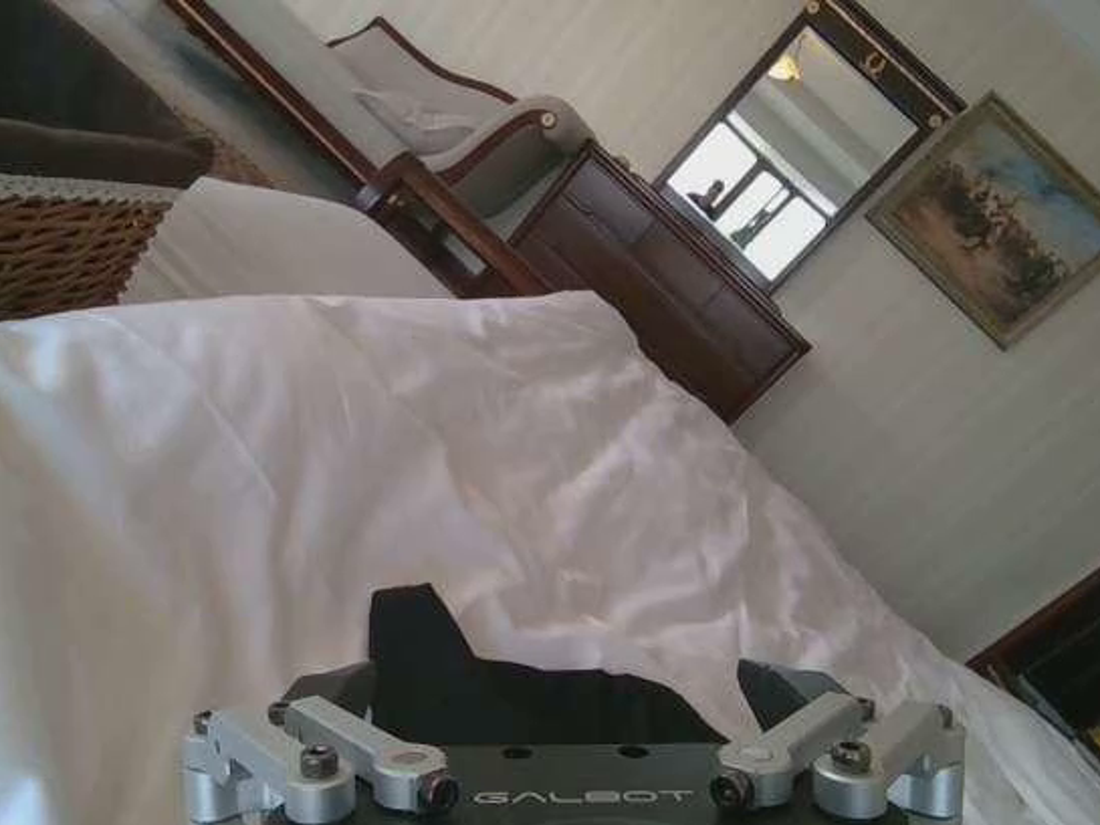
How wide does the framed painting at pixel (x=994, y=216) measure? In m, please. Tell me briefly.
About 0.79 meters.
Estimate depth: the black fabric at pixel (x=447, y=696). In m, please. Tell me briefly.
Maybe 0.38 meters.
